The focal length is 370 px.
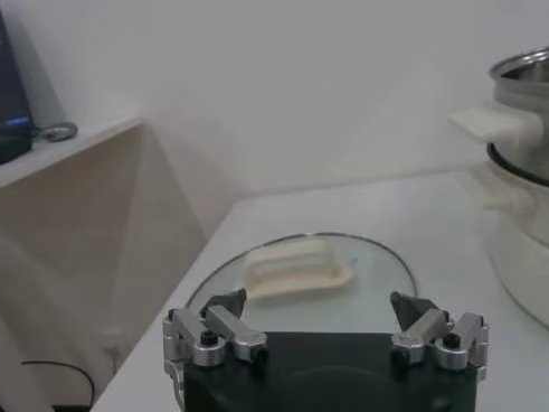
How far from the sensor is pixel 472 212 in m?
0.514

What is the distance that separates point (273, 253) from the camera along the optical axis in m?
0.418

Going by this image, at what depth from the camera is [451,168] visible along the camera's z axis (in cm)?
66.0

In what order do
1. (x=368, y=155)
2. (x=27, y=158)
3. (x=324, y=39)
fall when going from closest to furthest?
(x=27, y=158)
(x=324, y=39)
(x=368, y=155)

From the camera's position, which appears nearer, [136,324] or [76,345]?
[136,324]

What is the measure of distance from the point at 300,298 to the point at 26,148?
18.91 inches

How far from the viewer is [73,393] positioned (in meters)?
1.260

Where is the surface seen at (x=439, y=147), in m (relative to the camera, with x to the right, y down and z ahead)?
(0.304, -0.108, 0.650)

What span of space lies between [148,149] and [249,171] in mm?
224

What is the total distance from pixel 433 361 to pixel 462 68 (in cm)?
58.9

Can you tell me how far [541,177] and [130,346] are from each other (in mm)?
1124

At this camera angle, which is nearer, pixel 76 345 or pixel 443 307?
pixel 443 307

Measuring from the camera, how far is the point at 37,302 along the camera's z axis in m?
1.105

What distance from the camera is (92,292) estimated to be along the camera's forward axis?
103.5 centimetres

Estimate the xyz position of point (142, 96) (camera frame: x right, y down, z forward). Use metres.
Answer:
(-0.260, -0.216, 0.753)

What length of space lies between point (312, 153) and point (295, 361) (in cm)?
59.8

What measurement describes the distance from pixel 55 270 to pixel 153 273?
290mm

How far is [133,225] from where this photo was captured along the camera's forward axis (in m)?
0.898

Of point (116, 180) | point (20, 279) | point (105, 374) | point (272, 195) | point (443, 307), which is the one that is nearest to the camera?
point (443, 307)

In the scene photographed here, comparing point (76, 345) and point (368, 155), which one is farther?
point (76, 345)

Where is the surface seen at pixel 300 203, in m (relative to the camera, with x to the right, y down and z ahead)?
(0.049, -0.005, 0.689)

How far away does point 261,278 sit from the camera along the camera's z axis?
0.427 m

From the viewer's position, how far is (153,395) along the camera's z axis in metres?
0.373
